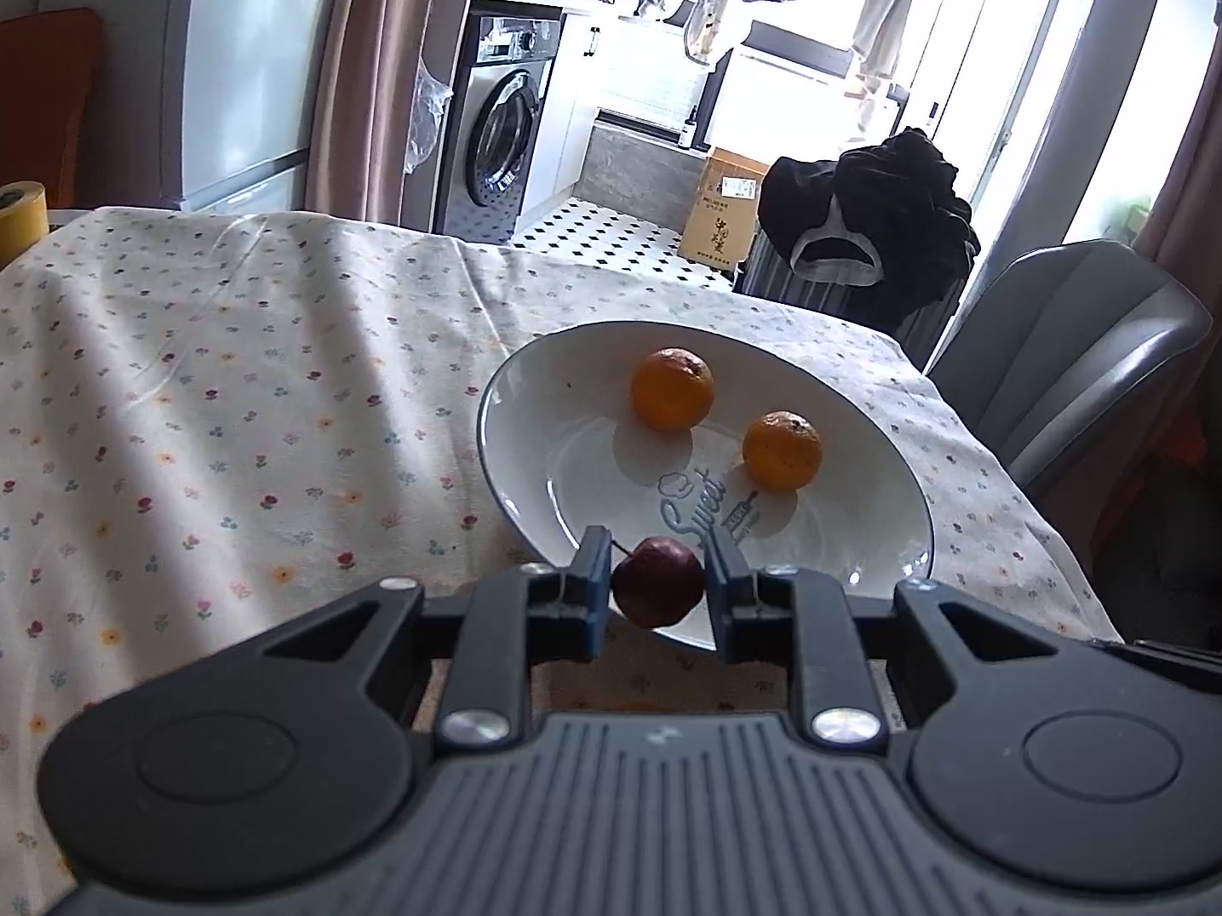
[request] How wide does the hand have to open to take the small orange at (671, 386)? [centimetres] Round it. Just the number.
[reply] 4
